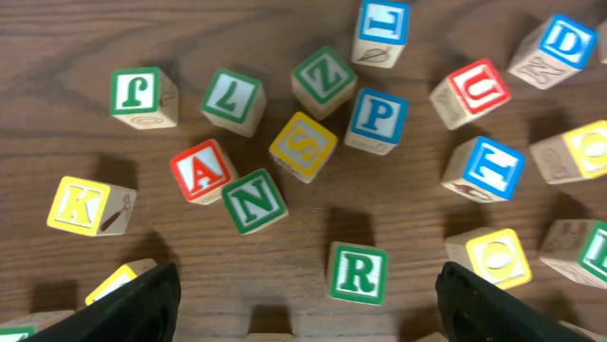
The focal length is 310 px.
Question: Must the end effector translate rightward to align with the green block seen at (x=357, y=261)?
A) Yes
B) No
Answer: A)

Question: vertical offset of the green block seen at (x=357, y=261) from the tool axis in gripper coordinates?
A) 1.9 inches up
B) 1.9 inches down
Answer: B)

